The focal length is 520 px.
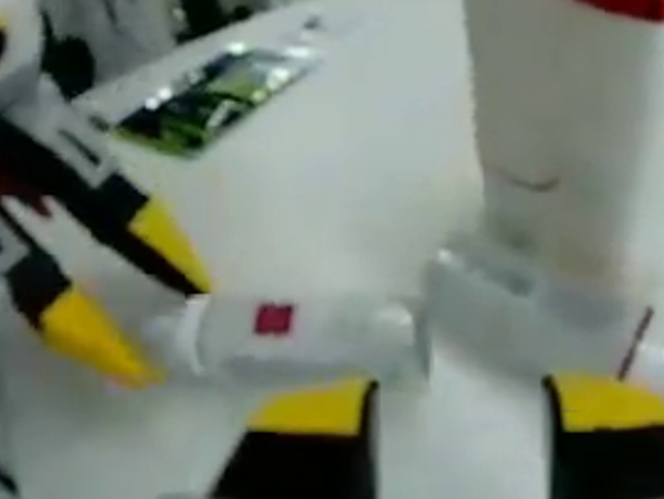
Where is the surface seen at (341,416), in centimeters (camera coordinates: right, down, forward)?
(0.1, 3.3, 9.8)

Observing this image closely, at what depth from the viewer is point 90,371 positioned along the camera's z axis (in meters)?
0.227

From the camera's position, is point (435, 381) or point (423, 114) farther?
point (423, 114)

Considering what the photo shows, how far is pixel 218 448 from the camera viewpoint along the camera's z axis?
0.615ft

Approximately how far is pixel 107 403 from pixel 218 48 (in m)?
0.386

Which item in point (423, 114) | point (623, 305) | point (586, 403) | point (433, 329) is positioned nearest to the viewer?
point (586, 403)

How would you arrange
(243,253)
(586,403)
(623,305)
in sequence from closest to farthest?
(586,403) < (623,305) < (243,253)

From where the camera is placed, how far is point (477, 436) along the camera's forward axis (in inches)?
6.56

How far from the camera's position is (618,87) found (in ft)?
0.409

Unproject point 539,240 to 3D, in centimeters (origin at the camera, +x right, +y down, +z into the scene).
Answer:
(9.0, -0.2, 21.4)

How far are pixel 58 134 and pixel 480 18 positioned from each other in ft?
0.613

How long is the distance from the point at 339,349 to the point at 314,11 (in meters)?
0.441

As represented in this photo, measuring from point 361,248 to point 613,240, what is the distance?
11.9 centimetres

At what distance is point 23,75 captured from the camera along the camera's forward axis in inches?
7.39

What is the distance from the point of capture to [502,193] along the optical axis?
0.694 feet

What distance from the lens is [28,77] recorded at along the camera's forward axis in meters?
0.193

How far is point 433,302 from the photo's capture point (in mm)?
213

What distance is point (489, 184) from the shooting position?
0.216 metres

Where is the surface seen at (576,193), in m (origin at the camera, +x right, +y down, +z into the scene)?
(0.084, -0.018, 0.165)

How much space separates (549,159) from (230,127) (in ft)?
0.795

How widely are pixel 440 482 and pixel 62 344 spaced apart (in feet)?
0.469

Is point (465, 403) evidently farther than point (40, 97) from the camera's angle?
No

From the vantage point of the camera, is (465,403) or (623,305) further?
(465,403)
